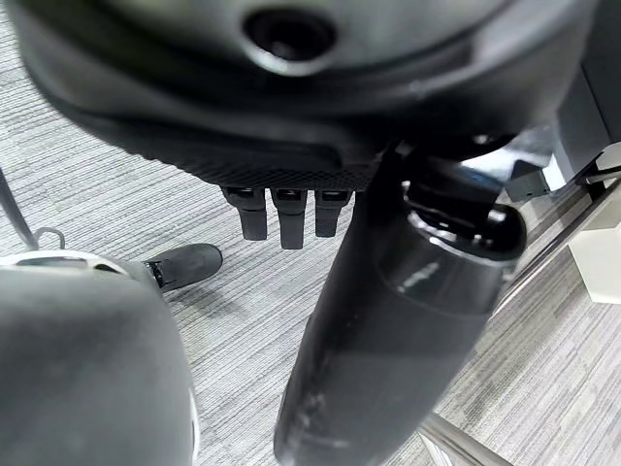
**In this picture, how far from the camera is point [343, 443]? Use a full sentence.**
Point [343, 443] lies at roughly 2.9 inches from the camera.

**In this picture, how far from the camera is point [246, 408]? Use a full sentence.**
Point [246, 408] lies at roughly 22.3 inches from the camera.

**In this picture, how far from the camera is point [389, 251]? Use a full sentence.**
Point [389, 251] lies at roughly 2.2 inches from the camera.

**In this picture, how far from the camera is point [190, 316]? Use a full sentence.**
Point [190, 316] lies at roughly 21.1 inches from the camera.

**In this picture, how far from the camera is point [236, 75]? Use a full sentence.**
Point [236, 75] lies at roughly 1.8 inches from the camera.

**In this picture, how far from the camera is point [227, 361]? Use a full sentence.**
Point [227, 361] lies at roughly 21.9 inches from the camera.

